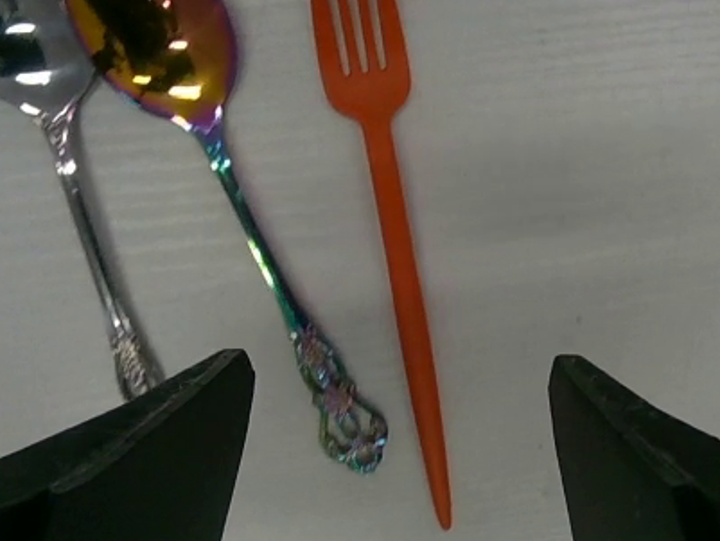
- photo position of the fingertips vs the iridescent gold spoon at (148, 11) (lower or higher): Lower
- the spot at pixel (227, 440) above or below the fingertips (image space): Below
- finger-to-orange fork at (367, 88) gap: 7.5 cm
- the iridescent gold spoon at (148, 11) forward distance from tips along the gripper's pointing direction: 6.3 cm
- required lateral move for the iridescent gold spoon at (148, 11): Left
